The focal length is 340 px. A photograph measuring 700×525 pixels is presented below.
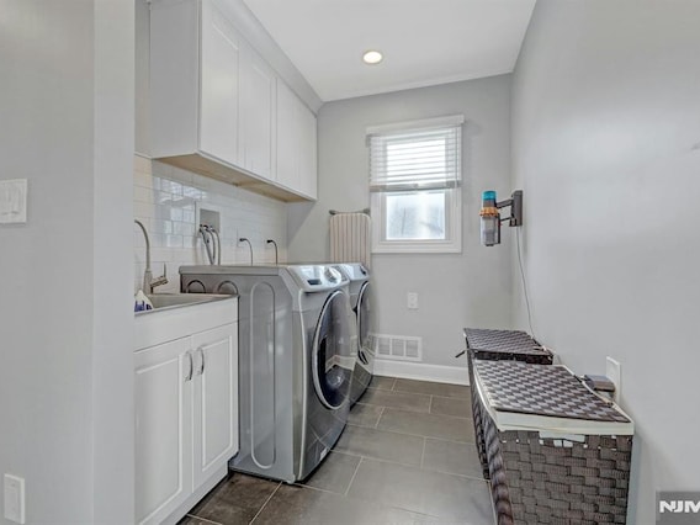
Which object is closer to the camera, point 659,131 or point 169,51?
point 659,131

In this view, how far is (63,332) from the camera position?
856 mm

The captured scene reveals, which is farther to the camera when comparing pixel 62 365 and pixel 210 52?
pixel 210 52

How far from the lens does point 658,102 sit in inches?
31.4

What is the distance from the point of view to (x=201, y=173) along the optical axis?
7.11ft

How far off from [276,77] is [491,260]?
2.24 m

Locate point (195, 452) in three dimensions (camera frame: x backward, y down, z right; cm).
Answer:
(-137, 79, -64)

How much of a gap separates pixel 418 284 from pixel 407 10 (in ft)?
6.54

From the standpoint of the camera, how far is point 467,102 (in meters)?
2.89

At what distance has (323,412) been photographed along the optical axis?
5.76 ft

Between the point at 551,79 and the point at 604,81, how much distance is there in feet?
2.19

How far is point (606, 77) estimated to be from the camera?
106cm

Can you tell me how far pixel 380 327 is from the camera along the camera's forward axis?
310 cm

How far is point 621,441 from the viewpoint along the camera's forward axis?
845mm

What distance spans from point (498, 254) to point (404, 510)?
2.04 m

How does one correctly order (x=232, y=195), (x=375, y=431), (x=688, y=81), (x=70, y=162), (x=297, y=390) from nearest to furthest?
1. (x=688, y=81)
2. (x=70, y=162)
3. (x=297, y=390)
4. (x=375, y=431)
5. (x=232, y=195)

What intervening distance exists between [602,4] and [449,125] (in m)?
1.84

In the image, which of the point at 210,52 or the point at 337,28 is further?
the point at 337,28

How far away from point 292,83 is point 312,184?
850 mm

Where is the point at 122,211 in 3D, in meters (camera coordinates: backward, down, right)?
(-0.91, -0.14, -0.63)

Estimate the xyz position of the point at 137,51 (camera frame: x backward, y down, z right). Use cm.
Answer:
(-178, -114, -115)

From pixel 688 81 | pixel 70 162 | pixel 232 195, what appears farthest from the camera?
pixel 232 195

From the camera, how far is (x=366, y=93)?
3.08 m
